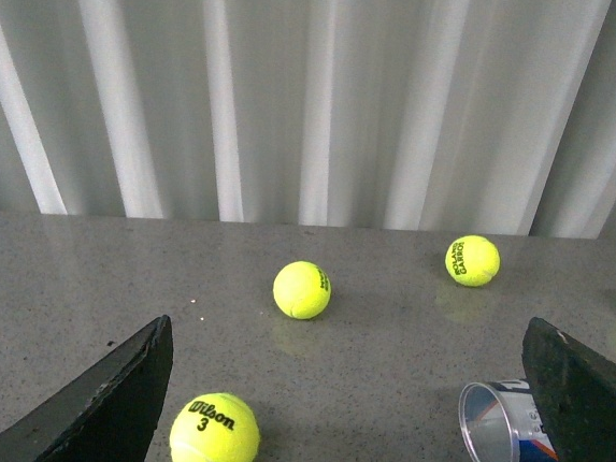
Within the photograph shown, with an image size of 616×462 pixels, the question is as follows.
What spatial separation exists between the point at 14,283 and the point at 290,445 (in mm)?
416

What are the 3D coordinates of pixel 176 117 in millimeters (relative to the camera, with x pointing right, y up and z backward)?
(-198, 171, -650)

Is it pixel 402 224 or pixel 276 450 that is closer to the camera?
pixel 276 450

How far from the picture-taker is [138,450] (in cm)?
8.3

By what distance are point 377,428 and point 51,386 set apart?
1.030ft

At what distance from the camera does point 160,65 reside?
60.4 cm

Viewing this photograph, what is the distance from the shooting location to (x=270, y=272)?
592mm

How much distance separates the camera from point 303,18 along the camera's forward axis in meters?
0.566

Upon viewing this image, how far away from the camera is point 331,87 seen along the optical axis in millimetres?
591

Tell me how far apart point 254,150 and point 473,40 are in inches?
13.33

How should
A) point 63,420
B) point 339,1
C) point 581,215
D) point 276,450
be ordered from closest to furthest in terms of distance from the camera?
point 63,420, point 276,450, point 339,1, point 581,215

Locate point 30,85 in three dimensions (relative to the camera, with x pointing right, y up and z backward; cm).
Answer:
(-38.3, 20.1, -59.1)

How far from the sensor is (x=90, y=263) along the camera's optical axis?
584mm

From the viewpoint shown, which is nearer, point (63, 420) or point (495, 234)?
point (63, 420)

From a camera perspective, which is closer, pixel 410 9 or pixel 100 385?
pixel 100 385

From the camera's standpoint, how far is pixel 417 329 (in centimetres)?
51.0

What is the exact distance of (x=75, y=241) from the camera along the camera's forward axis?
2.078 ft

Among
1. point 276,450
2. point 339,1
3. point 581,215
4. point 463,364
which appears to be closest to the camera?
point 276,450

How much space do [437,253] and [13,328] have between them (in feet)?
1.875

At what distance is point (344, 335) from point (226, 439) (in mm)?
212

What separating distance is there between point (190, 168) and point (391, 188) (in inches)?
12.89

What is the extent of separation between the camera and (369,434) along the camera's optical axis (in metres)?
0.382

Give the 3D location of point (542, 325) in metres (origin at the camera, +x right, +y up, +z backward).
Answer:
(0.053, -0.021, -0.095)
